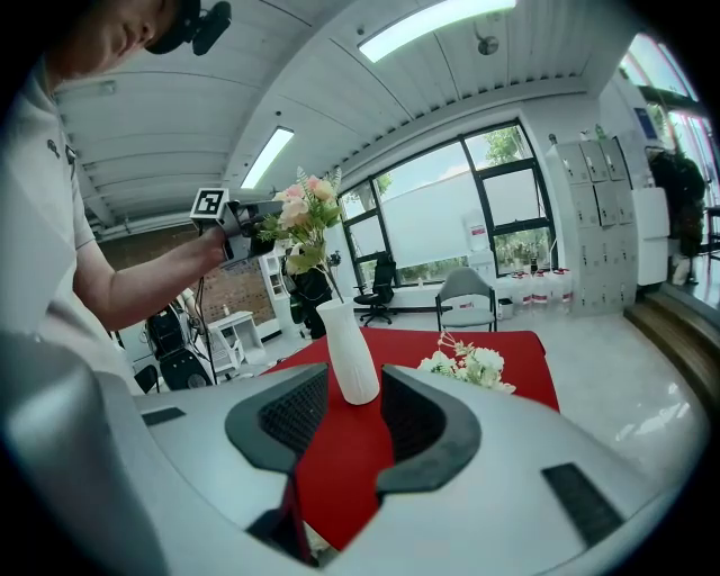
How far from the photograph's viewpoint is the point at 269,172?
2.337 m

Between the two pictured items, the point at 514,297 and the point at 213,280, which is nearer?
the point at 514,297

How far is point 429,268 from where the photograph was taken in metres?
2.823

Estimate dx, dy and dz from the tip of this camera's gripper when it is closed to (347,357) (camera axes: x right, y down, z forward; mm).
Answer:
(-18, 93, 219)

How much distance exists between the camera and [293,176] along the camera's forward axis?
2687 millimetres

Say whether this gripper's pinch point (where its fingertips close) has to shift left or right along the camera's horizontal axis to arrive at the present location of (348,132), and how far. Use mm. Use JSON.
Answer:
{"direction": "left", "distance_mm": 150}

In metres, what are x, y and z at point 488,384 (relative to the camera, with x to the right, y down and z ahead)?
(0.217, 0.168, 0.221)

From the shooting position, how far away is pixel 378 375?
1.416 ft

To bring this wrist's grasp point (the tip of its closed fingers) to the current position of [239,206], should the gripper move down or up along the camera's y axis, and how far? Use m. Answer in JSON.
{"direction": "up", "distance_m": 0.202}

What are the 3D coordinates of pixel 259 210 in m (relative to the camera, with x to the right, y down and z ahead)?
(-0.194, -0.143, 0.288)

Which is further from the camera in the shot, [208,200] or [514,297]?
[514,297]

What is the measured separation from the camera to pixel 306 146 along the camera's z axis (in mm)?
2022

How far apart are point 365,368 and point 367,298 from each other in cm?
240.6

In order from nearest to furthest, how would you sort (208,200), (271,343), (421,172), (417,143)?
(208,200) < (417,143) < (421,172) < (271,343)

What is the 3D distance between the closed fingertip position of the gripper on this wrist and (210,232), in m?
0.350

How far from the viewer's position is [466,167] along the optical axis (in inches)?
77.34

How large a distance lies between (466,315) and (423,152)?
100.54 inches

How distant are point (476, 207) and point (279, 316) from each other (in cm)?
394.1

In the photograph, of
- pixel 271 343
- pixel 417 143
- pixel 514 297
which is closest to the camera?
pixel 514 297

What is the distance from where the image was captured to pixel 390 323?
2.583 meters

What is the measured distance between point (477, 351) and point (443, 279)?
278.2cm

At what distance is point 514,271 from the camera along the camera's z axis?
2.007 meters

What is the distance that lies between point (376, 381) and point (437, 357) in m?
0.147

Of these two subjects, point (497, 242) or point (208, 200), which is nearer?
point (208, 200)

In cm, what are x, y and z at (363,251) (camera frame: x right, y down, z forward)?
(9.3, -68.5, 348.7)

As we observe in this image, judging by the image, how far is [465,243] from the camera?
233.8cm

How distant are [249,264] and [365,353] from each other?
11.457 ft
